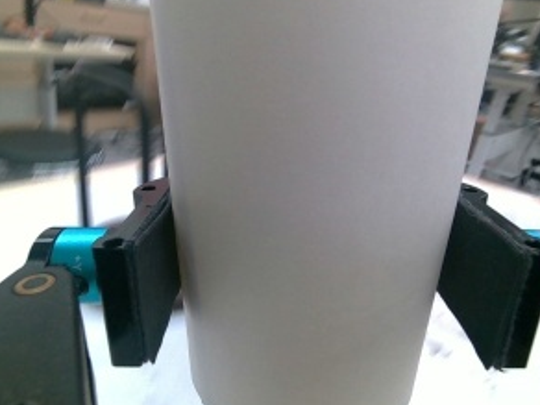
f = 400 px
[request] Tell which is farther away: pixel (187, 402) or pixel (520, 235).
[reply] pixel (187, 402)
[request] The cup at (311, 193) is how far from the camera (centimeters)?
[reply] 6.7
[request] Can you tell how far pixel (147, 289) is from the camera (centimeters)?
[reply] 7.8
[request] I want to know how far pixel (117, 135) is from the camera. Use centimeters.
[reply] 266.9
[request] Which is at a greater distance from the camera, pixel (437, 355) or pixel (537, 89)?
[reply] pixel (537, 89)
[request] Estimate, in the real 3D scene, the distance from pixel (147, 289) to the cup at (311, 193). Use centimeters.
[reply] 3.8
